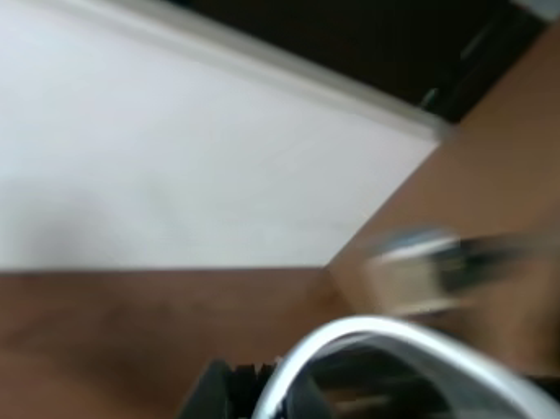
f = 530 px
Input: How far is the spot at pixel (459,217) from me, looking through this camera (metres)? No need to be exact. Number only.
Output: 0.99
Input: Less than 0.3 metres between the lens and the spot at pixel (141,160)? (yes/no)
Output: No
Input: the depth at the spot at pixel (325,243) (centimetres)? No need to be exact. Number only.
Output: 110
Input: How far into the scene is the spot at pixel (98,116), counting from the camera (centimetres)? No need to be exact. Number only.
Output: 57
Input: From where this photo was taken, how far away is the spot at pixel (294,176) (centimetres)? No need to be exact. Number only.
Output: 86
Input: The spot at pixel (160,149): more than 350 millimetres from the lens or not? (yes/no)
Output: Yes
